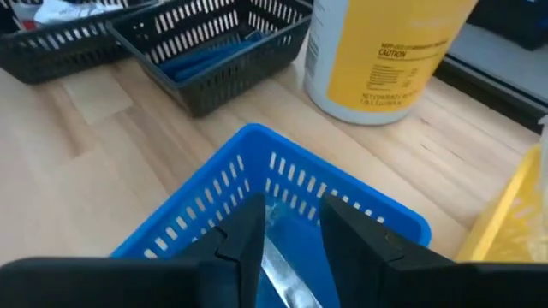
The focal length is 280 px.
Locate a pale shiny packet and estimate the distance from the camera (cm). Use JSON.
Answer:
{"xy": [282, 274], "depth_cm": 15.8}

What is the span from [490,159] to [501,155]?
0.01 meters

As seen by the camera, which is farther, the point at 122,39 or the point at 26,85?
the point at 26,85

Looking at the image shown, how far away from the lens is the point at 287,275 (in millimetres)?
158

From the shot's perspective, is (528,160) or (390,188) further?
(390,188)

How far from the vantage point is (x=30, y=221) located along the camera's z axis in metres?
0.19

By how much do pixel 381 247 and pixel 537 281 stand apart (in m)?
0.03

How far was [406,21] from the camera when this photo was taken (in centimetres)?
16.5

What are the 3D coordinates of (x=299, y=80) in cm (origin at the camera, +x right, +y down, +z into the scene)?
(2.7, -7.4, 27.6)

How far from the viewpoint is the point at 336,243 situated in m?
0.09

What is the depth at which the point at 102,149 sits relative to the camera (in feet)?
0.73

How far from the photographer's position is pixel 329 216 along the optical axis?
0.307 feet

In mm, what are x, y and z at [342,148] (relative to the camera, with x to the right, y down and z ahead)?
(59, -6, 230)

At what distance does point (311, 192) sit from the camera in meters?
0.17

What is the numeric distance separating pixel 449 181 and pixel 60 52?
1.151ft

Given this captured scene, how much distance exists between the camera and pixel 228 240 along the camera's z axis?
0.217 feet

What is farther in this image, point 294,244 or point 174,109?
point 174,109

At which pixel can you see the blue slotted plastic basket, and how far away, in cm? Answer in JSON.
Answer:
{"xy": [256, 139], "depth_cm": 16.5}

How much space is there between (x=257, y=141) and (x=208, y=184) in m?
0.04
